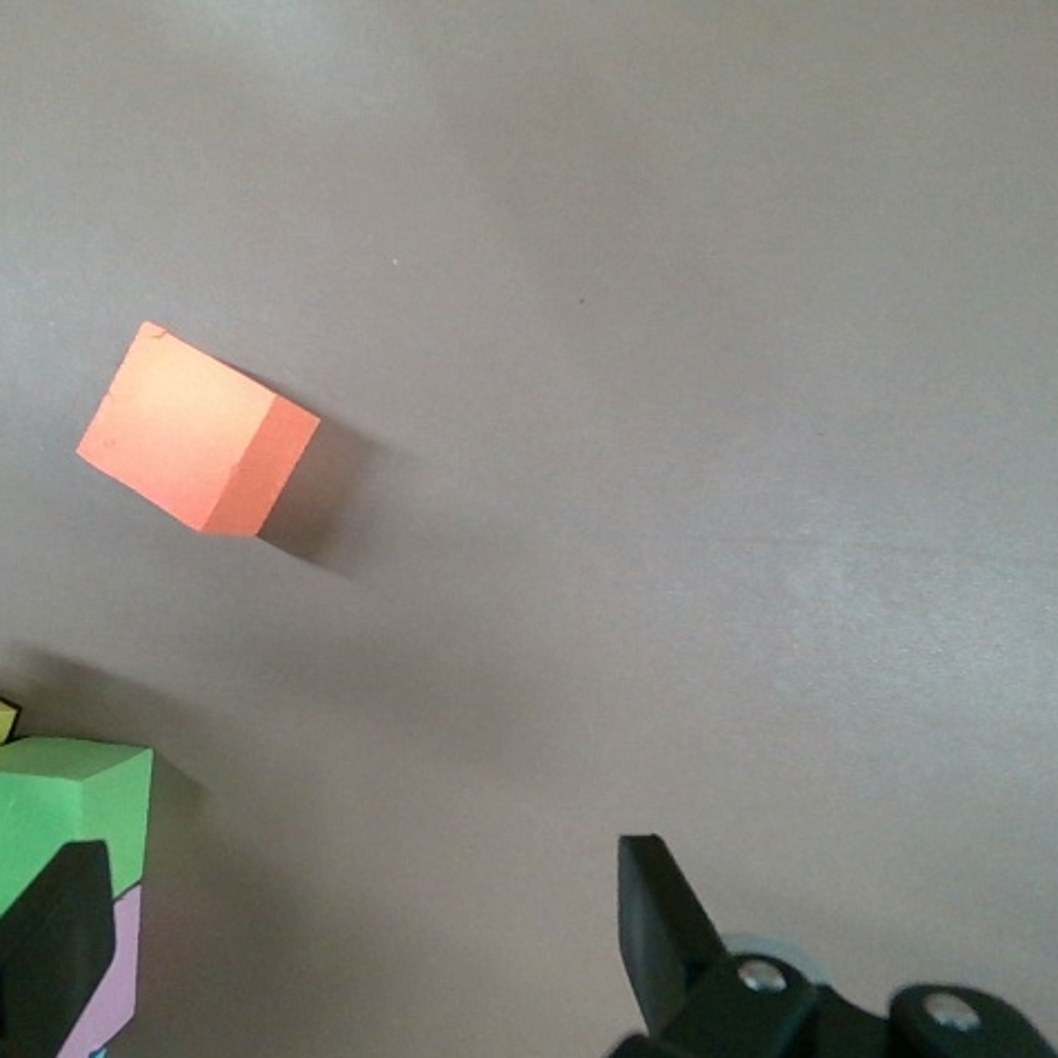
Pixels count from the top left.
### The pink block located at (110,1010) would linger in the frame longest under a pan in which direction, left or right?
left

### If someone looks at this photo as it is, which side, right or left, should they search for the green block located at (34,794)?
left

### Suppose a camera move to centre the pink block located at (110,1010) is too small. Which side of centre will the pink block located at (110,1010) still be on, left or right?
left

